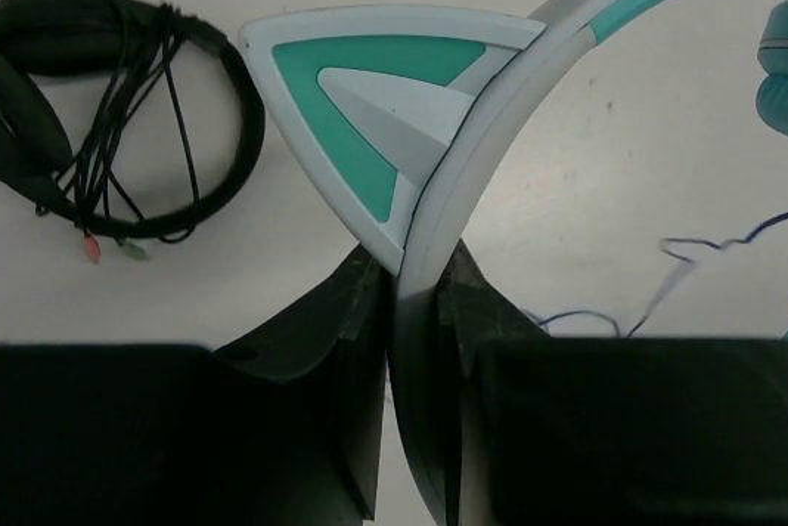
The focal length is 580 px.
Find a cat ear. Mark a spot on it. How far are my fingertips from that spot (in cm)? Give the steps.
Where the fingertips would meet: pixel (413, 244), depth ≈ 14.9 cm
Cat ear: pixel (374, 99), depth ≈ 10.1 cm
Ahead = object depth - fingertip depth = 10.1 - 14.9 = -4.8 cm
Right of the fingertips ≈ -0.5 cm
Down from the fingertips ≈ -3.1 cm
Total distance = √(ahead² + right² + down²) = √((-4.8)² + (-0.5)² + (-3.1)²) = 5.7 cm
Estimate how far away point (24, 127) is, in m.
0.325
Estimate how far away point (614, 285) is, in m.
0.497
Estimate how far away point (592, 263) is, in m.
0.494
